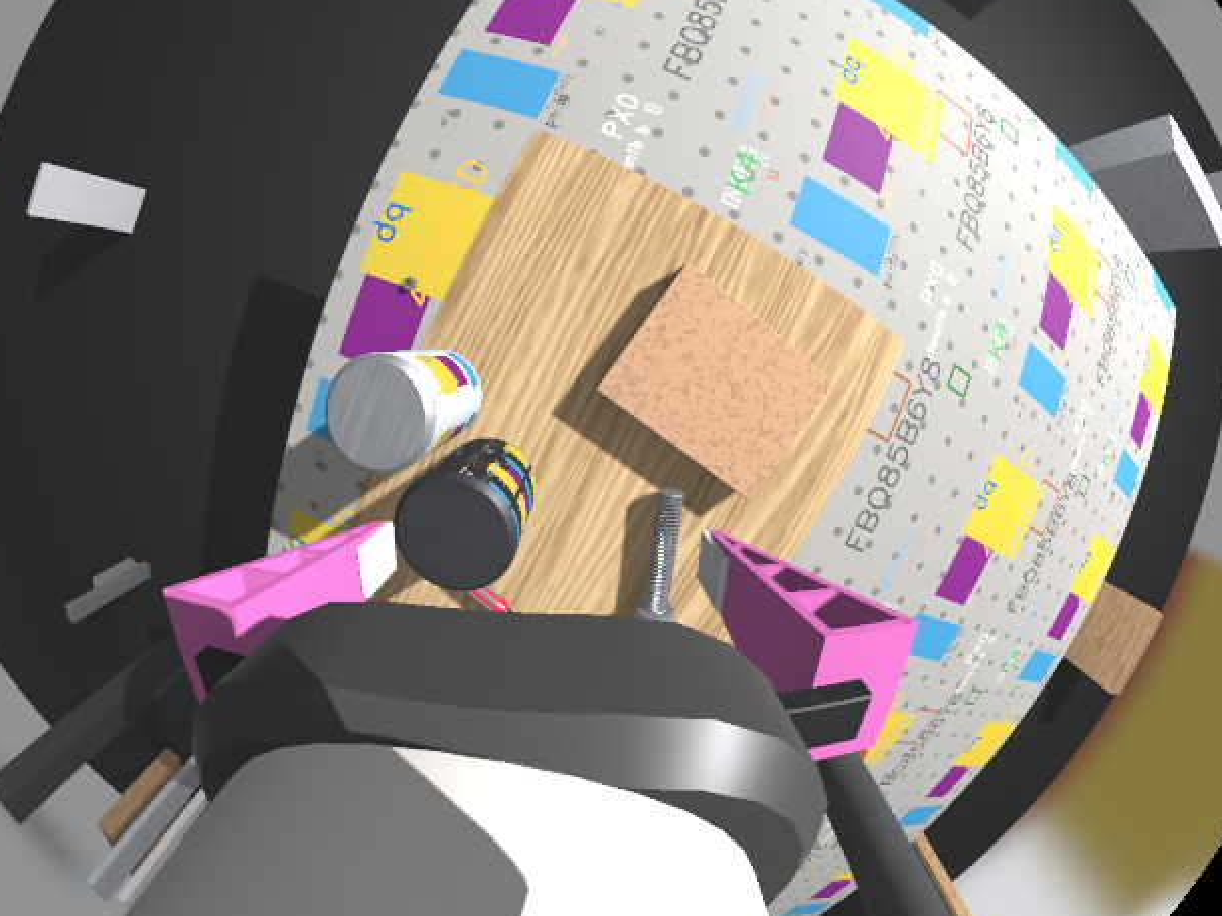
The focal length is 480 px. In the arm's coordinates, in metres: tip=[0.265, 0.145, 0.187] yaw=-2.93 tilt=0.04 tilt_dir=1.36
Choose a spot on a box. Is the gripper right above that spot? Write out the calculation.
Box: pixel (715, 381)
Spot straight below the gripper: (569, 435)
Offset right in the image: about 0.102 m
Offset up in the image: about 0.046 m
Image right, in the arm's axes = (cos(yaw), sin(yaw)) = (cos(-2.93), sin(-2.93)) = (-0.978, -0.210)
Image up, in the arm's axes = (-sin(yaw), cos(yaw)) = (0.210, -0.978)
Move = offset right * image right + offset up * image up = 0.102 * (-0.978, -0.210) + 0.046 * (0.210, -0.978) = (-0.090, -0.066) m
Goal = tip + move = (0.265, 0.145) + (-0.090, -0.066) = (0.175, 0.079) m
Distance to move = sqrt((-0.090)^2 + (-0.066)^2) = 0.112 m
Lined up (within 0.02 m)? 0.112 >= 0.02, so no
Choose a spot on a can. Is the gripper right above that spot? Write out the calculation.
Can: pixel (466, 514)
Spot straight below the gripper: (569, 435)
Offset right in the image: about -0.052 m
Offset up in the image: about -0.025 m
Image right, in the arm's axes = (cos(yaw), sin(yaw)) = (cos(-2.93), sin(-2.93)) = (-0.978, -0.210)
Image up, in the arm's axes = (-sin(yaw), cos(yaw)) = (0.210, -0.978)
Move = offset right * image right + offset up * image up = -0.052 * (-0.978, -0.210) + (-0.025) * (0.210, -0.978) = (0.046, 0.035) m
Goal = tip + move = (0.265, 0.145) + (0.046, 0.035) = (0.311, 0.180) m
Distance to move = sqrt(0.046^2 + 0.035^2) = 0.058 m
Lined up (within 0.02 m)? 0.058 >= 0.02, so no
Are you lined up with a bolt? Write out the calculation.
Bolt: pixel (663, 558)
Spot straight below the gripper: (569, 435)
Offset right in the image: about 0.073 m
Offset up in the image: about -0.088 m
Image right, in the arm's axes = (cos(yaw), sin(yaw)) = (cos(-2.93), sin(-2.93)) = (-0.978, -0.210)
Image up, in the arm's axes = (-sin(yaw), cos(yaw)) = (0.210, -0.978)
Move = offset right * image right + offset up * image up = 0.073 * (-0.978, -0.210) + (-0.088) * (0.210, -0.978) = (-0.090, 0.071) m
Goal = tip + move = (0.265, 0.145) + (-0.090, 0.071) = (0.175, 0.216) m
Distance to move = sqrt((-0.090)^2 + 0.071^2) = 0.115 m
Lined up (within 0.02 m)? 0.115 >= 0.02, so no
